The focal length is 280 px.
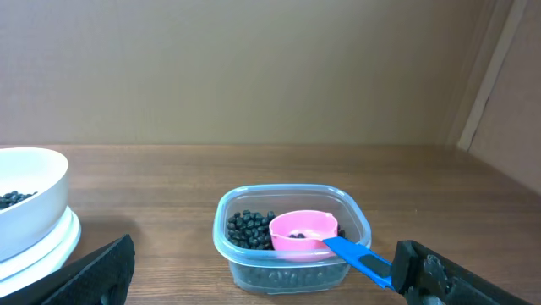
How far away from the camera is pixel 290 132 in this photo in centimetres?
63.8

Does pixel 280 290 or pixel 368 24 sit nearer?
pixel 280 290

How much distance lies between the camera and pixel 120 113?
1.917 feet

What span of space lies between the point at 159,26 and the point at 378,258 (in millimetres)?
531

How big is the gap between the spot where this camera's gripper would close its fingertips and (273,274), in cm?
18.7

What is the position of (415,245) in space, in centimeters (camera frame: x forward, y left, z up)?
(8.8, -4.8, -3.0)

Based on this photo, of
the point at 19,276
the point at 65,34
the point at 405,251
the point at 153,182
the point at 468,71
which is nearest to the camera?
the point at 405,251

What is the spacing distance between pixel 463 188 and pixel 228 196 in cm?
44.5

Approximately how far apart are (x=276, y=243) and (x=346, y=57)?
0.441 metres

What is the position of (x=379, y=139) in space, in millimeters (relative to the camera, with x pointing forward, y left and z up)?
(665, -273, 30)

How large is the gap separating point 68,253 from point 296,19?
521 millimetres

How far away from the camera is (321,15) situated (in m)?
0.534

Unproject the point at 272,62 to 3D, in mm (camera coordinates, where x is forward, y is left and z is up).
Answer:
(565, -10, 185)

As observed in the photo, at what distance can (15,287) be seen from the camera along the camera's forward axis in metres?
0.260

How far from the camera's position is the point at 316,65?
57.6 cm

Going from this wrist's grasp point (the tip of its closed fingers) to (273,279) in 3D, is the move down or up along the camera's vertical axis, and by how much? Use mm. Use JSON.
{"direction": "down", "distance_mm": 89}

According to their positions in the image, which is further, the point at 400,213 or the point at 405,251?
the point at 400,213

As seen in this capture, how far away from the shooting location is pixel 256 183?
0.488m

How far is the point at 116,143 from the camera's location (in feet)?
2.002

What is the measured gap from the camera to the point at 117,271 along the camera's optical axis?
0.085 meters

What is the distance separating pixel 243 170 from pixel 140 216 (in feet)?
0.649

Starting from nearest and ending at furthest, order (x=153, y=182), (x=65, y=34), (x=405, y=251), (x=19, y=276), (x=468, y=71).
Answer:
(x=405, y=251) → (x=19, y=276) → (x=153, y=182) → (x=65, y=34) → (x=468, y=71)

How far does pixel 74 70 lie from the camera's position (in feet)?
1.772

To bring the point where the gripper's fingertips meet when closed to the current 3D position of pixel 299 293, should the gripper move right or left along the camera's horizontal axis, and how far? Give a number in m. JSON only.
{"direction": "right", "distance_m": 0.034}

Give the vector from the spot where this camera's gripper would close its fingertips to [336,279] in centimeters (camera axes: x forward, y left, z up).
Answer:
(18.8, -7.2, -9.7)

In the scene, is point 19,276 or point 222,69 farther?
point 222,69

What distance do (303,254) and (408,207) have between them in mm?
275
